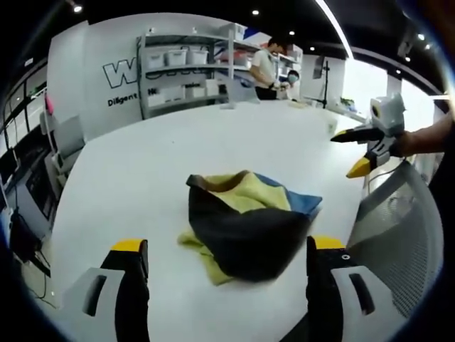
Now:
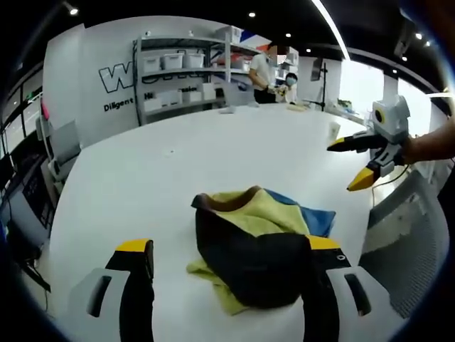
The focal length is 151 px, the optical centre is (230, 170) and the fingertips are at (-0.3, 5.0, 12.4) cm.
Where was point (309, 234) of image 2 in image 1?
[290, 211]
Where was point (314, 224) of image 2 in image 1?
[298, 204]
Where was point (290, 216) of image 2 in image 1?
[274, 196]
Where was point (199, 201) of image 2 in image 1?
[193, 179]
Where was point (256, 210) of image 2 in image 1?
[244, 191]
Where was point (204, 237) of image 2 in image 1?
[195, 211]
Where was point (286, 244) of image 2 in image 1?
[268, 217]
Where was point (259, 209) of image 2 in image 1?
[246, 189]
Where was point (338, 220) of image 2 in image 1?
[327, 206]
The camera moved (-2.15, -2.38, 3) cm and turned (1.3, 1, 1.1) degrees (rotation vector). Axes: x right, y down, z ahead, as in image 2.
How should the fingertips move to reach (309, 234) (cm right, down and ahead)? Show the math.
In image 1: (290, 211)
Lens distortion: too large to triangulate
Depth by eye ≈ 16.9 cm
Right of the camera ≈ 10.6 cm
Down from the camera ≈ 8.4 cm
From the fingertips = (right, down, depth) - fingertips = (10.6, 8.4, 16.9) - (-0.3, 5.0, 12.4) = (10.9, 3.4, 4.5) cm
Would closing now pinch that exact spot? no
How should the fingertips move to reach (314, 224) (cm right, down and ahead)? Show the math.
In image 1: (298, 204)
Lens distortion: too large to triangulate
Depth by eye ≈ 20.2 cm
Right of the camera ≈ 13.4 cm
Down from the camera ≈ 8.6 cm
From the fingertips = (right, down, depth) - fingertips = (13.4, 8.6, 20.2) - (-0.3, 5.0, 12.4) = (13.7, 3.6, 7.8) cm
Would closing now pinch that exact spot? no
